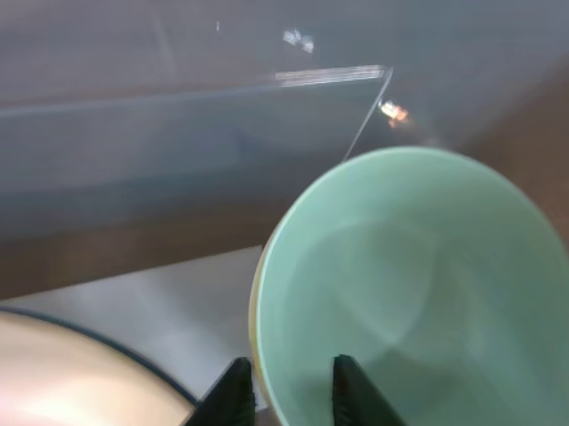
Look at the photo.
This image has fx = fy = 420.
**Need the left-right offset of the green cup wrt the fingertips. Give it in centimetres. Leave out the unit. Positive means left.**
-5.6

**Looking down the gripper's axis, how far ahead of the tips is the green cup in centimetres? Leave out the unit.**
9.2

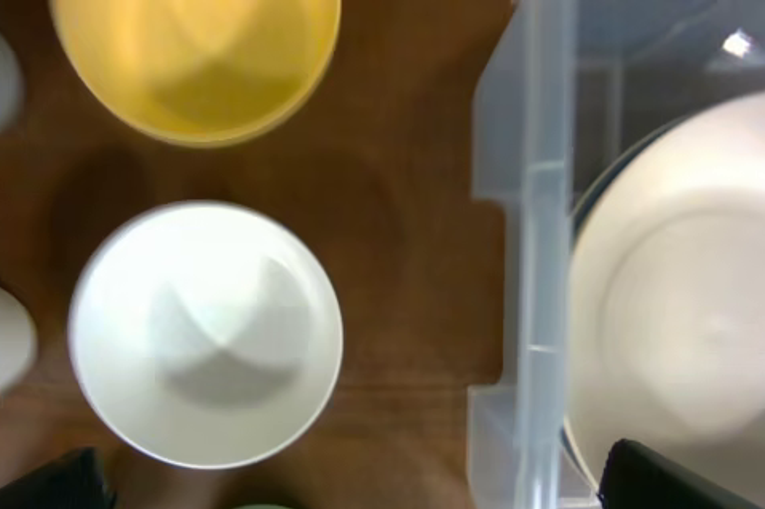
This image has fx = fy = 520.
**Need the left-right offset of the yellow bowl at pixel column 202, row 69 wrt the fingertips. Give it in centimetres. Leave out the unit. Count left as positive.**
8.1

**Looking down the gripper's axis, how far ahead of the tips is the white bowl at pixel column 205, row 334 in centimetres? Leave out the unit.**
16.7

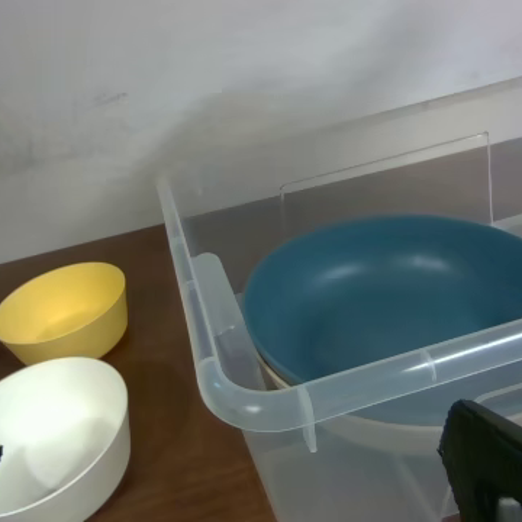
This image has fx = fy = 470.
**Need the left-right offset of the yellow bowl at pixel column 63, row 316 wrt the fingertips. Give it in centimetres. Leave out the unit. Use signs: + is left.**
15.3

**Looking down the gripper's axis, how far ahead of the tips is the yellow bowl at pixel column 63, row 316 in centimetres? Leave out the unit.**
30.7

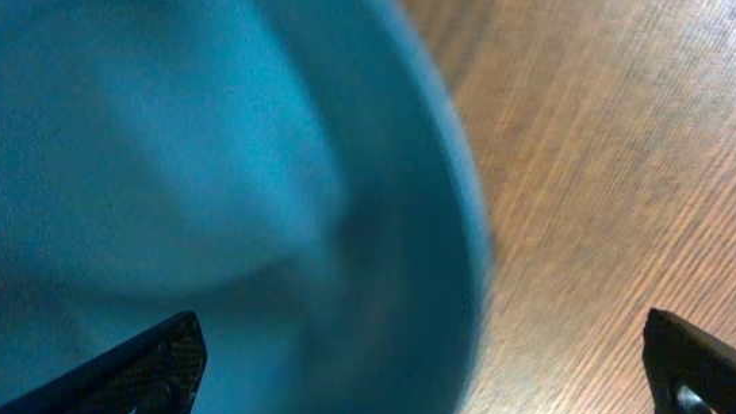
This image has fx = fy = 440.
**Need the left-right offset of the teal bowl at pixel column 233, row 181 wrt the fingertips. Give it in centimetres. Leave out the unit. Positive means left.**
5.6

**Looking down the gripper's axis, how far ahead of the tips is the teal bowl in centimetres? Leave out the unit.**
4.9

